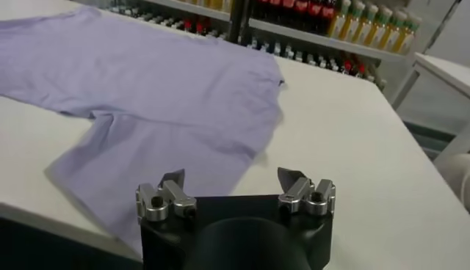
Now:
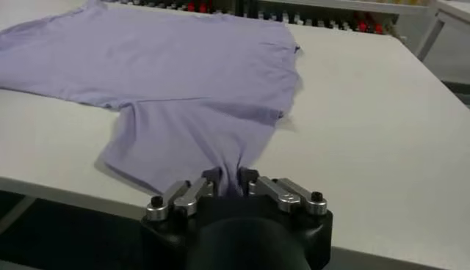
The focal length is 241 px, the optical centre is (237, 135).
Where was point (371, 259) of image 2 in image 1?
out of view
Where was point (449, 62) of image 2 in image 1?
[422, 108]
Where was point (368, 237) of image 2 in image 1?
out of view
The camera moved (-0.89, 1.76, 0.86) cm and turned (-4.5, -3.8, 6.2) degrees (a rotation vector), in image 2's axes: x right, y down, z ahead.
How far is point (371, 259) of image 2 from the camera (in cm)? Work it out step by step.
In image 1: out of view, so can't triangulate
Depth by eye ~ 21.4 cm
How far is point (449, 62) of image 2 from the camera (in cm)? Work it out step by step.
In image 1: (422, 108)
Lens distortion: small
Without the rotation = (422, 108) rotated by (4.5, 3.8, -6.2) degrees = (447, 64)
Shift in x = 447 - 449 = -2 px, too small to triangulate
Depth by eye ~ 198.3 cm
